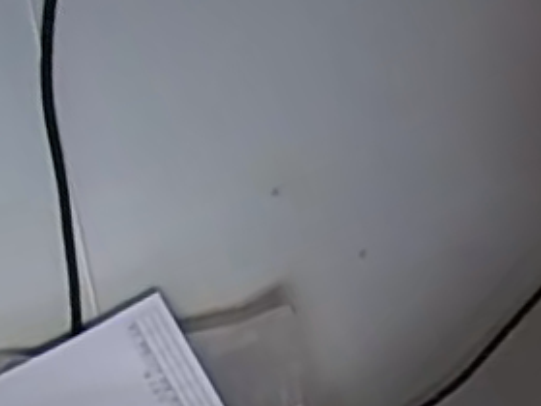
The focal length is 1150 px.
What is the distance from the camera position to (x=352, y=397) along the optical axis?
98.5 centimetres

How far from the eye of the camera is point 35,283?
112.9 cm

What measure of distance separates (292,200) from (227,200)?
0.05 metres

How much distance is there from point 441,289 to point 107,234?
0.30 meters

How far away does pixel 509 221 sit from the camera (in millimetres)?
966

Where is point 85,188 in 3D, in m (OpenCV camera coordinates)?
(-0.129, -0.010, 0.813)

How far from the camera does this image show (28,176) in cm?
101.5

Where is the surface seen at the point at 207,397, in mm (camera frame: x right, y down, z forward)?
(-44, 136, 799)

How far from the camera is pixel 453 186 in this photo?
0.94 m

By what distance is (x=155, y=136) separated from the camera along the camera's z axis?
81.7 centimetres

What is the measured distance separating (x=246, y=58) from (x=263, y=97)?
34 mm

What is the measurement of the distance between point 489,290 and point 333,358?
14.8 centimetres

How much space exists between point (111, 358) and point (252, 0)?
26.6 centimetres

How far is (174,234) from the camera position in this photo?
857mm

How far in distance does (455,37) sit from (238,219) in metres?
0.21

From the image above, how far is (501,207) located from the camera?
0.96 meters

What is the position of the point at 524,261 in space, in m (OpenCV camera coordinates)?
(0.218, 0.051, 0.981)

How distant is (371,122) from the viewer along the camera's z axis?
0.88 meters
